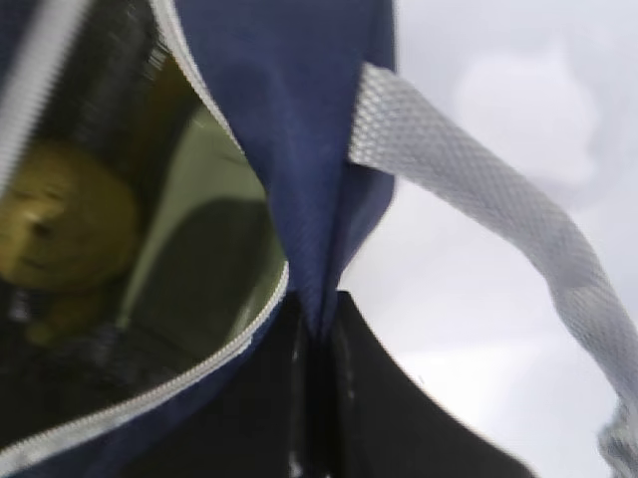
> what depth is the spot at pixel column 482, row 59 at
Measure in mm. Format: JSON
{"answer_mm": 306}
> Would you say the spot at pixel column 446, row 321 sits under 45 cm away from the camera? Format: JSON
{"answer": true}
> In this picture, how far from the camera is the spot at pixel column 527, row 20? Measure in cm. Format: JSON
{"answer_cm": 30.2}
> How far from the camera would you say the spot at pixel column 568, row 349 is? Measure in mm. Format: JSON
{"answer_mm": 282}
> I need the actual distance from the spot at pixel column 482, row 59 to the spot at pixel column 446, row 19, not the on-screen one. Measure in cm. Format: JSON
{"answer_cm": 3.5}
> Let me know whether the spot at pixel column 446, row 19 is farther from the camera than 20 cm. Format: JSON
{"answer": true}
